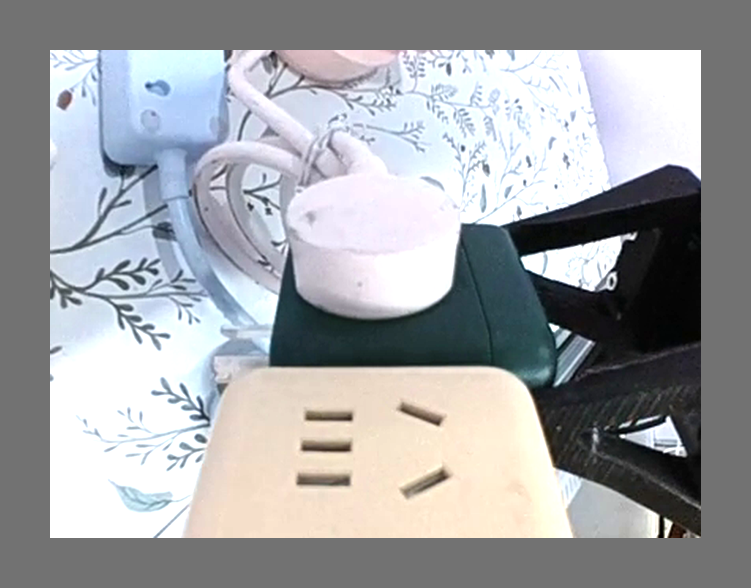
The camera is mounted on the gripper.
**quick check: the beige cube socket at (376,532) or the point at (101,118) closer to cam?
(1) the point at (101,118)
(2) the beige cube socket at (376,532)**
2

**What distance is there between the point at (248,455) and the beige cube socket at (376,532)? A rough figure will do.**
23 mm.

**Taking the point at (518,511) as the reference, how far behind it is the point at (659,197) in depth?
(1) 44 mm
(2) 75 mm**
2

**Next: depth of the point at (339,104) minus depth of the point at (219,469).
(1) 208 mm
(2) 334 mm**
1

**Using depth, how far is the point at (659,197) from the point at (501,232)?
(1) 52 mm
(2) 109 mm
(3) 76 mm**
1

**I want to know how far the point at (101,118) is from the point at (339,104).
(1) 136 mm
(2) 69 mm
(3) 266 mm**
1

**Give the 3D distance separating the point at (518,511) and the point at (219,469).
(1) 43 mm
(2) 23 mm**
1

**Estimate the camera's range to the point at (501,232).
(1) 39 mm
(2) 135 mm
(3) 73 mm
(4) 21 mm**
2

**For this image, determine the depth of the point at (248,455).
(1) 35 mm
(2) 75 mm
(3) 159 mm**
2

